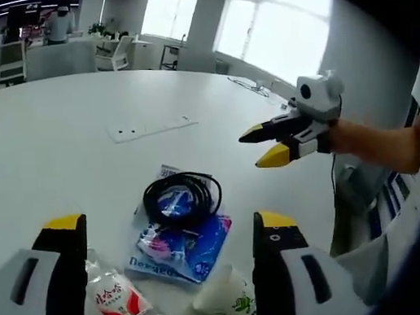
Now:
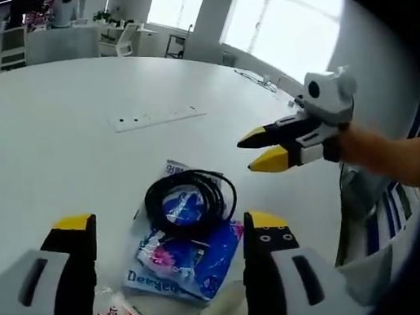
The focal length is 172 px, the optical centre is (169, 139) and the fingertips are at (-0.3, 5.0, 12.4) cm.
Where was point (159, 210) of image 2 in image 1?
[156, 207]
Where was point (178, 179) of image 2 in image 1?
[171, 181]
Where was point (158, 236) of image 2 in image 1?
[155, 227]
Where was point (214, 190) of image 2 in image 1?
[203, 189]
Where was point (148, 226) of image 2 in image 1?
[147, 220]
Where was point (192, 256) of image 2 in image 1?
[184, 243]
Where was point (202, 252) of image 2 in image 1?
[194, 241]
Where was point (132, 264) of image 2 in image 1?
[133, 252]
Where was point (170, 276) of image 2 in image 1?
[166, 261]
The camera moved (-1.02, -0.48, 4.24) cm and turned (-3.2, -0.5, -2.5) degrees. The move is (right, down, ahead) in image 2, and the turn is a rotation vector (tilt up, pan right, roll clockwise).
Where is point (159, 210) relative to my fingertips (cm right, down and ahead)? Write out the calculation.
Match in image 1: (156, 207)
Lens distortion: too large to triangulate
Depth by eye ≈ 20.9 cm
Right of the camera ≈ -1.3 cm
Down from the camera ≈ 9.2 cm
From the fingertips = (right, down, depth) - fingertips = (-1.3, 9.2, 20.9) - (-0.3, 5.0, 12.4) = (-1.0, 4.2, 8.5) cm
Would the fingertips close on that exact spot? no
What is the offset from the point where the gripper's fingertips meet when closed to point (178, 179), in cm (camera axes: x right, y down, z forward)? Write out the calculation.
Match in image 1: (171, 181)
Lens distortion: small
Without the rotation = (171, 181) rotated by (3.2, 0.5, 2.5) degrees = (171, 171)
Parallax in y = 171 - 179 = -8 px, too small to triangulate
Depth by eye ≈ 24.9 cm
Right of the camera = (x - centre x) * depth / focal length = (178 - 169) * 24.9 / 172 = 1.3 cm
Down from the camera = (y - centre y) * depth / focal length = (179 - 139) * 24.9 / 172 = 5.8 cm
From the fingertips = (right, down, depth) - fingertips = (1.3, 5.8, 24.9) - (-0.3, 5.0, 12.4) = (1.6, 0.8, 12.5) cm
Would the fingertips close on that exact spot? no
